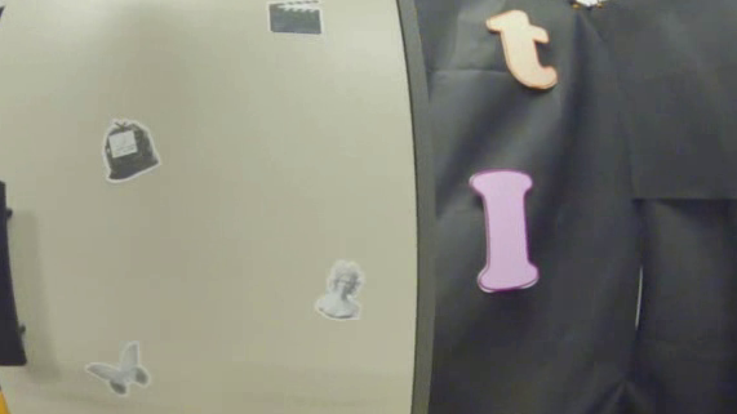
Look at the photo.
Give me the range from the camera to the surface at [443, 342]. (Unit: centimetres) Just the number. 80.9
How far does the surface at [640, 169] lie from the point of view of this shot, in centimetres? Just the number. 96.3
How far away from the viewer does the surface at [524, 32] sit, in centimetres? Just the number. 107.1
How far from the camera would you say the surface at [611, 240] is, in centimetres? Just the number. 93.0
Taking depth into account, what's the distance between the surface at [524, 32] and the surface at [640, 169], in centimetres? Just the number. 54.0
So how far away from us is the surface at [576, 138] in this picture, in centimetres? Just the number. 99.9
